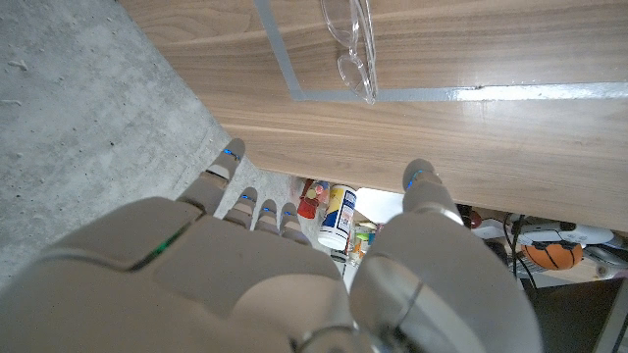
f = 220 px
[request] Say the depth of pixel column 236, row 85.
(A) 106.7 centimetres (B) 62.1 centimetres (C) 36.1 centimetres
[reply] (C)
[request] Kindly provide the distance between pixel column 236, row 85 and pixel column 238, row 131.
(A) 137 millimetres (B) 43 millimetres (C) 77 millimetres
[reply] (A)
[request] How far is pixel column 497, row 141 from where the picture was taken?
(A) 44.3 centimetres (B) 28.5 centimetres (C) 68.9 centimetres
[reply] (B)
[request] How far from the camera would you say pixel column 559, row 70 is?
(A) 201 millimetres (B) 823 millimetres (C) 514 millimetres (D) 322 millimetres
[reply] (A)
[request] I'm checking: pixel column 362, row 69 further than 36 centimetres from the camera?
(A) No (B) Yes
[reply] (A)
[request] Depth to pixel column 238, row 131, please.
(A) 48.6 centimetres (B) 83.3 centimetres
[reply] (A)
